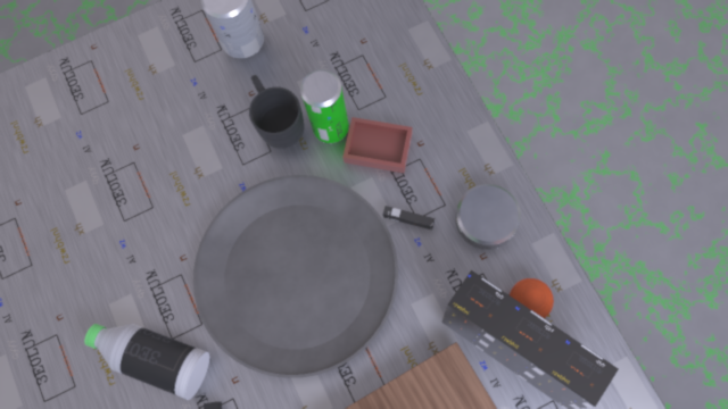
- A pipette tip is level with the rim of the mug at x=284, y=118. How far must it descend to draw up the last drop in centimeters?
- 5 cm
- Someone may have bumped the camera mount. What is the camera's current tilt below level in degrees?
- 73 deg
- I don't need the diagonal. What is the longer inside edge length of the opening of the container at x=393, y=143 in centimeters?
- 8 cm
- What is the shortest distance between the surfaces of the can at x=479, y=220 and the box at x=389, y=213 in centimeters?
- 3 cm
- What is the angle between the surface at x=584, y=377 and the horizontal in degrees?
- 0 deg
